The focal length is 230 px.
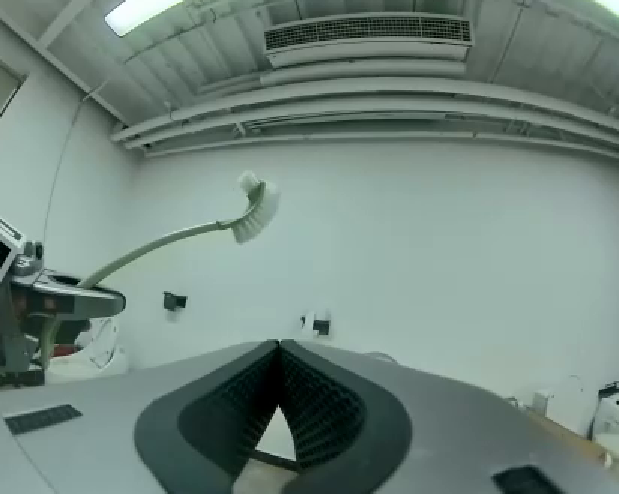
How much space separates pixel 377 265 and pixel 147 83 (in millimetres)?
2456

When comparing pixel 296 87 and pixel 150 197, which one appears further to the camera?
pixel 150 197

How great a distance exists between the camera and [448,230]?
4.617 feet

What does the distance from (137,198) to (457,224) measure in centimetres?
289.3

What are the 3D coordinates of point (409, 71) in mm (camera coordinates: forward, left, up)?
(1137, -652, 1074)

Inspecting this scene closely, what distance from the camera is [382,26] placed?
926 millimetres

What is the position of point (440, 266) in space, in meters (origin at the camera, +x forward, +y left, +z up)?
(1.365, -0.834, -0.133)

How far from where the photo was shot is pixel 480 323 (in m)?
1.230

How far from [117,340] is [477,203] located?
2739mm

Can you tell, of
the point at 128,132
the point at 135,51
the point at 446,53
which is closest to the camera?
the point at 446,53

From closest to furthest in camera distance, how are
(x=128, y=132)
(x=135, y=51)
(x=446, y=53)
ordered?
1. (x=446, y=53)
2. (x=135, y=51)
3. (x=128, y=132)

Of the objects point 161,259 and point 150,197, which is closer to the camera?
point 161,259

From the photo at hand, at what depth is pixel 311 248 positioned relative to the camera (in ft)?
5.072

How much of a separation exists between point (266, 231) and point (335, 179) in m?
0.644

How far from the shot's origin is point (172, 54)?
122.8 centimetres

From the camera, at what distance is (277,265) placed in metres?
1.560

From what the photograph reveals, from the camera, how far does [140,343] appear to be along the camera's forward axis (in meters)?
1.574

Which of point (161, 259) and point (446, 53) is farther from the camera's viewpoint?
point (161, 259)

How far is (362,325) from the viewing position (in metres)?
1.373

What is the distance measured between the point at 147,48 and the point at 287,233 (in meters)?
1.850

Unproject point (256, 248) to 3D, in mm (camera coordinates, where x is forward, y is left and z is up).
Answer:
(1616, 385, -14)

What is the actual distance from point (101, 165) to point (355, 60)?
2453 millimetres

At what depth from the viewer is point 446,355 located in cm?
122.9
